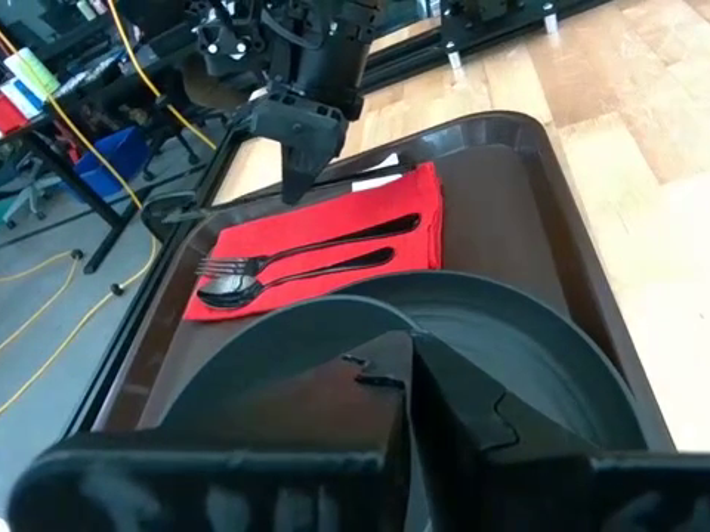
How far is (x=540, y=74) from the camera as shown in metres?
0.45

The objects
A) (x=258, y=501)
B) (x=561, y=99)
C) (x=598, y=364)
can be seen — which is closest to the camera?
(x=258, y=501)

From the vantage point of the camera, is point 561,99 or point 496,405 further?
point 561,99

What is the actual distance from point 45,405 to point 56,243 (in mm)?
1586

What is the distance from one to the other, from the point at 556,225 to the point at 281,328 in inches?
7.14

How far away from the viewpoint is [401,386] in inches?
2.95

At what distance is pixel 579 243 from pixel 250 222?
12.27 inches

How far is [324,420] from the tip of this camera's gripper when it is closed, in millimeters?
56

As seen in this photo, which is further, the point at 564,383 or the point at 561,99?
the point at 561,99

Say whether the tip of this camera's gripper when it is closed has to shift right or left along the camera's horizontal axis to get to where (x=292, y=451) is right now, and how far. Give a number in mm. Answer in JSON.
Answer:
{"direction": "left", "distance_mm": 17}

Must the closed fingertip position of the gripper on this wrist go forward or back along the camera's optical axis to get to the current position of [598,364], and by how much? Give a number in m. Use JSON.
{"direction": "forward", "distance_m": 0.096}

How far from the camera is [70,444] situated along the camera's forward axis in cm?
3.6

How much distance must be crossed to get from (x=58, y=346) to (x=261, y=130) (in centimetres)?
237.8

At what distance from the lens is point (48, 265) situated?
117.63 inches

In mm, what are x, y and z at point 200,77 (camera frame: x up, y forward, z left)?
(923, 2359, 755)

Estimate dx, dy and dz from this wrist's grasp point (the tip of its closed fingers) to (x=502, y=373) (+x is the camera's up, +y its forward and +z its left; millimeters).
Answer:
(-34, 132, -62)

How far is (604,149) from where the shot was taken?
345mm

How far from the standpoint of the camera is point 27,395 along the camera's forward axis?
2.07m

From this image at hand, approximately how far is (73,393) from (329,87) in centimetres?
204.3

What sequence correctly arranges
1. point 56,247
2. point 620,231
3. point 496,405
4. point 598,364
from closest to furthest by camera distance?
point 496,405, point 598,364, point 620,231, point 56,247

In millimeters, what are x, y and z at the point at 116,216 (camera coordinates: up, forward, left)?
(293, 2849, 1408)

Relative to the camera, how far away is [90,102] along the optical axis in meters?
1.96

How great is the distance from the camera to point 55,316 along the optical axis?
2.46 meters

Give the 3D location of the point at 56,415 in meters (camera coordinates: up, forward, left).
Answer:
(-0.585, 1.870, 1.160)

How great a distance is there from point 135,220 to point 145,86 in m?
1.24

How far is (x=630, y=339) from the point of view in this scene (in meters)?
0.22

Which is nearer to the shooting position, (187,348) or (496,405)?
(496,405)
